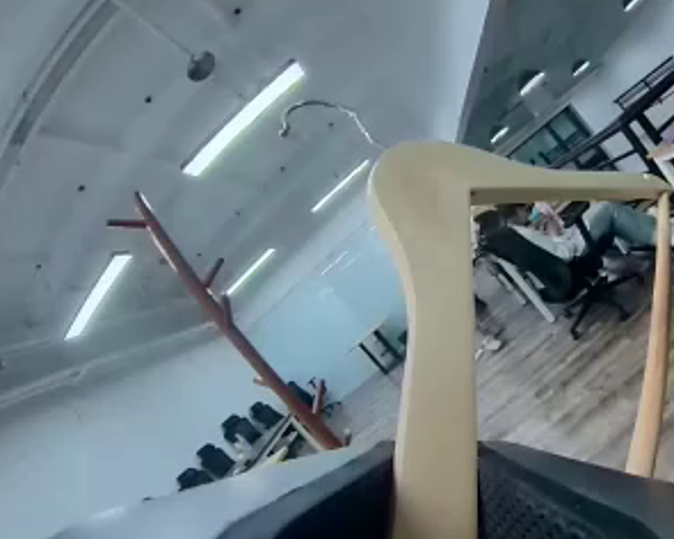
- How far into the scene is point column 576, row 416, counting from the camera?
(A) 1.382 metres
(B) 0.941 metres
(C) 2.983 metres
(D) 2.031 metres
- A
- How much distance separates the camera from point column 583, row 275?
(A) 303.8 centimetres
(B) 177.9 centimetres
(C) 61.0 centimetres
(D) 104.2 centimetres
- B
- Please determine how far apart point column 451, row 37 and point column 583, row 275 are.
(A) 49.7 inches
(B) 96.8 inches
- B
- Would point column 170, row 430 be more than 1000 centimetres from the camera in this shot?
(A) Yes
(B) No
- B
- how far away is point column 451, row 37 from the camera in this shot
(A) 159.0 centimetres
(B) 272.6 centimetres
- B
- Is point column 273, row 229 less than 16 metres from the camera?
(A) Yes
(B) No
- A
